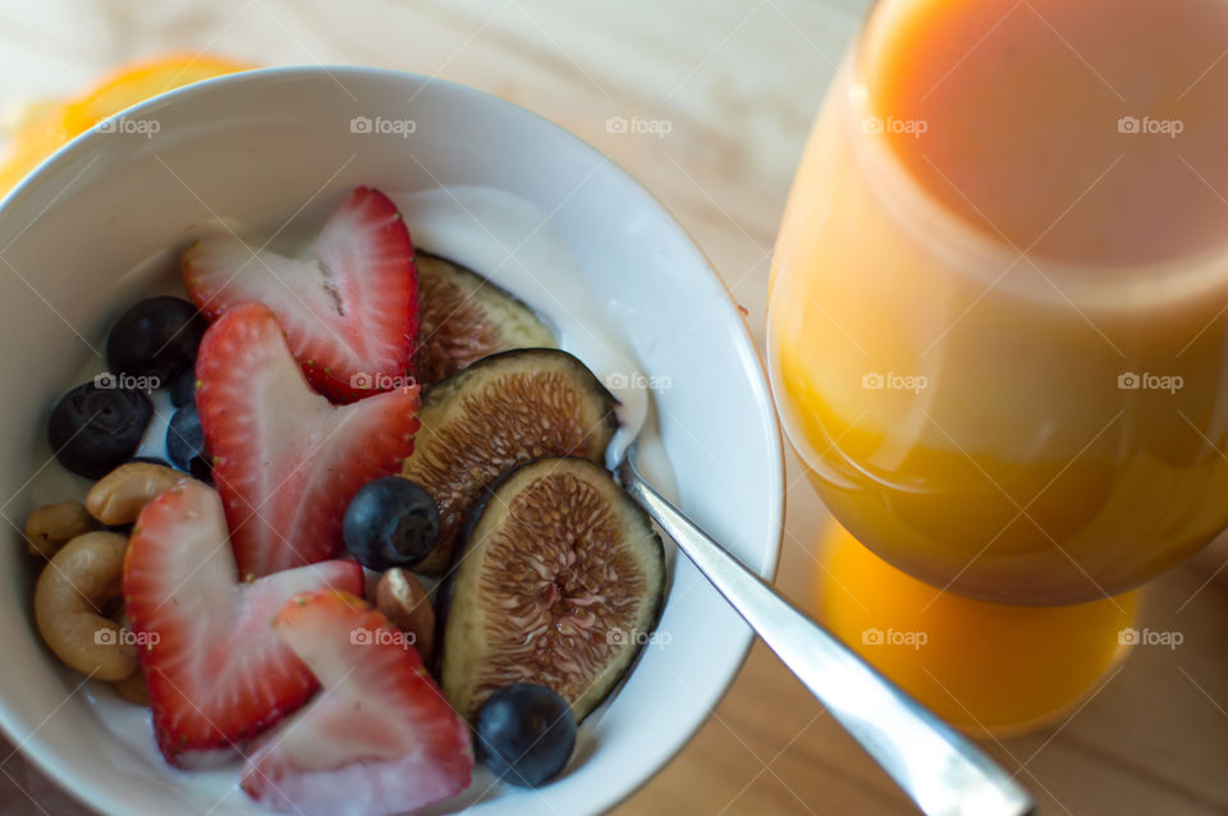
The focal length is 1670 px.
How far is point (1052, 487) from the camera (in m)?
0.219
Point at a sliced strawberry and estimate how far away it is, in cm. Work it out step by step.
Position in the image: (211, 628)
Endpoints: (181, 482), (234, 748)
Span in the image = √((234 − 181)² + (748 − 482)²) = 271 px
Physical span ≈ 3.8 cm
Distance = focal length × physical span / span in the image = 1670 × 3.8 / 271 = 23.4 cm
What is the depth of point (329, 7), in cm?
31.9
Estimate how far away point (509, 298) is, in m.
0.274
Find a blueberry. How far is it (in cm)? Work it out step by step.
Position in the image: (97, 427)
Endpoints: (55, 452), (149, 399)
Span in the image = √((149 − 55)² + (452 − 399)²) = 108 px
Physical span ≈ 1.6 cm
Distance = focal length × physical span / span in the image = 1670 × 1.6 / 108 = 24.7 cm
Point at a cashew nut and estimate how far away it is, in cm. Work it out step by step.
Position in the image: (86, 606)
Endpoints: (78, 536), (92, 675)
Span in the image = √((92 − 78)² + (675 − 536)²) = 140 px
Physical span ≈ 2.0 cm
Distance = focal length × physical span / span in the image = 1670 × 2.0 / 140 = 23.9 cm
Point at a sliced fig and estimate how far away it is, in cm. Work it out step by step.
Position in the image: (553, 587)
Endpoints: (471, 718), (609, 475)
Span in the image = √((609 − 471)² + (718 − 475)²) = 279 px
Physical span ≈ 4.3 cm
Distance = focal length × physical span / span in the image = 1670 × 4.3 / 279 = 25.7 cm
